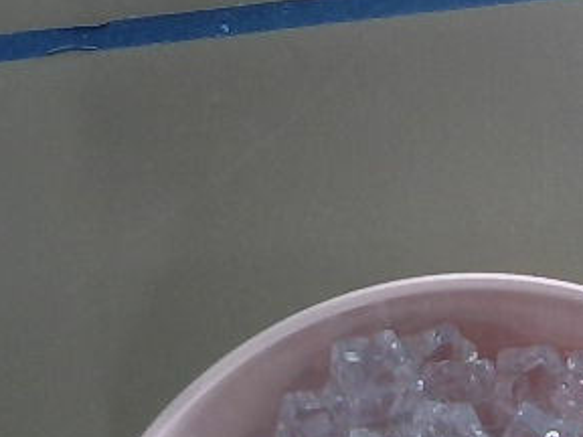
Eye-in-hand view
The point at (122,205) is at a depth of 33.3 centimetres.
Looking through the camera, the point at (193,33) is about 33.0 centimetres away.
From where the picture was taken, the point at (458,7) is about 31.6 centimetres away.
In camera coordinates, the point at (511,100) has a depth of 31.4 centimetres.
